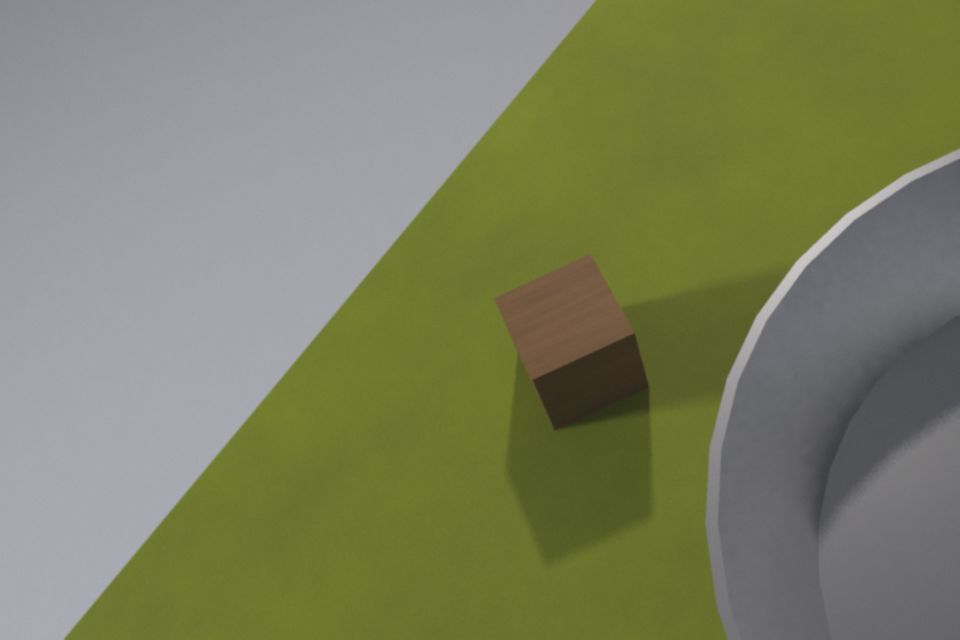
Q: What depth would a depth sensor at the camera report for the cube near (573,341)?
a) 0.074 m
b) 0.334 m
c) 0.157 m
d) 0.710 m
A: b
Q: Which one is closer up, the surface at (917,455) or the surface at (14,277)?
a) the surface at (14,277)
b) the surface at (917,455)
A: b
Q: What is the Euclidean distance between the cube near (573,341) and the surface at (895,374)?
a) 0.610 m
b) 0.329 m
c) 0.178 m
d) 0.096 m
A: d
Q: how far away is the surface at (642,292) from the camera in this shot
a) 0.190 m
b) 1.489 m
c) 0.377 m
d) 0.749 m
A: c
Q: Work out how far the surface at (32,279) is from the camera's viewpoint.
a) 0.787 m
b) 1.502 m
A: b
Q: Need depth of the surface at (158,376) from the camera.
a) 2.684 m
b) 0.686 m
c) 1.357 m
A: c
